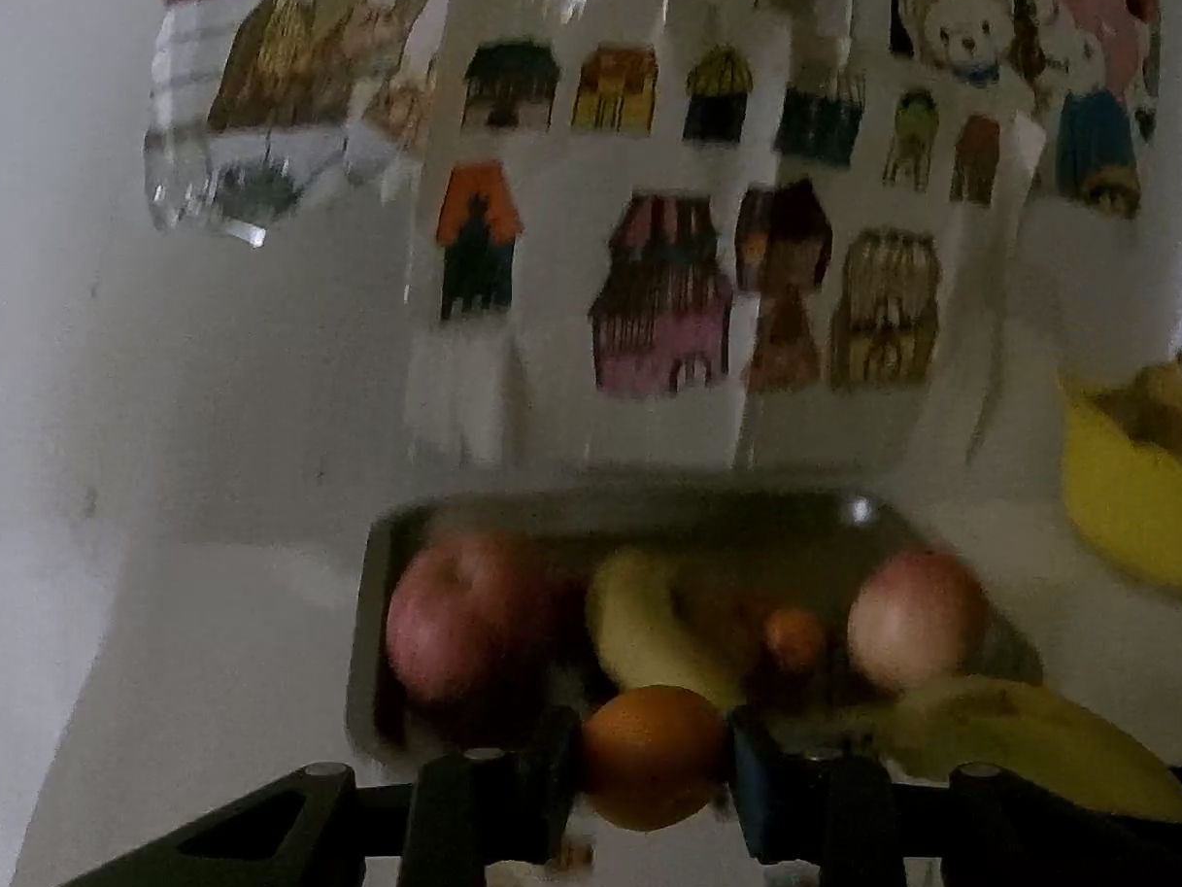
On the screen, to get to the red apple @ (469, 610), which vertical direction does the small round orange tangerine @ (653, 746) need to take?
up
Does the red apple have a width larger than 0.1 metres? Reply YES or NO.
NO
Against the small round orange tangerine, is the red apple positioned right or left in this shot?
left
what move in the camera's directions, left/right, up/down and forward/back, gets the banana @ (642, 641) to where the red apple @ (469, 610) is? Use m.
0.063 to the left / 0.012 up / 0.010 back
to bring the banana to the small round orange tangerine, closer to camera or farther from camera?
closer
